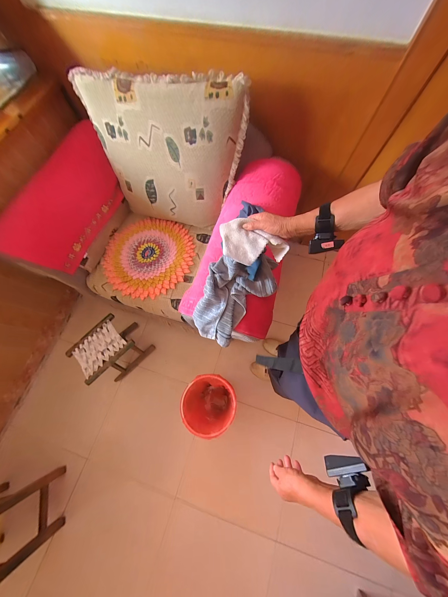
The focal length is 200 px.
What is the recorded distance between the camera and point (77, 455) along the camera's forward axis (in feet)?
3.284

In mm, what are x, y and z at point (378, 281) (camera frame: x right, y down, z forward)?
(148, -17, 193)

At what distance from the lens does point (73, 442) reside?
101.8cm

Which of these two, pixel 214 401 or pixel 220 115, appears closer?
pixel 220 115

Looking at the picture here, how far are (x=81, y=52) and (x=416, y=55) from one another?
1.130 m

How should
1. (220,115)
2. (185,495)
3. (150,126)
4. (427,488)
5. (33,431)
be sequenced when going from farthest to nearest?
(33,431), (185,495), (150,126), (220,115), (427,488)

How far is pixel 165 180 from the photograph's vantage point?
0.817 m

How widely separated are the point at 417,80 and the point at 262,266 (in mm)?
641

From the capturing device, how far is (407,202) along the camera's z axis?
181 millimetres

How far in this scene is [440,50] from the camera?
0.495m

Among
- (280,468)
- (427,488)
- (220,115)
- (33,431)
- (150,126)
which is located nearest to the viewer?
(427,488)

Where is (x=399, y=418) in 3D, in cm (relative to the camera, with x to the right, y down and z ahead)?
(12.6, 8.6, 14.4)

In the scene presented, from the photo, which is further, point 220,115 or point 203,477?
point 203,477

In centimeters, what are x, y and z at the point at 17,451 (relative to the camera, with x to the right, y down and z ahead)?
(-100.0, 74.1, 97.3)

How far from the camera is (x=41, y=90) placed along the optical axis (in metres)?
0.796

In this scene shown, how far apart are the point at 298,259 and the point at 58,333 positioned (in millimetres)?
1503

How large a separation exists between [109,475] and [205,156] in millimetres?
1546

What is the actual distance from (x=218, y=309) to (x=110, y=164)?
817 mm

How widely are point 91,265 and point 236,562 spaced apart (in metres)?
1.592

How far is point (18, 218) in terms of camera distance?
0.711 metres

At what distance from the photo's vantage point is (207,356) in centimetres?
110.0

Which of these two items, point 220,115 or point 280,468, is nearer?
point 280,468

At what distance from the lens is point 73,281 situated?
895 millimetres
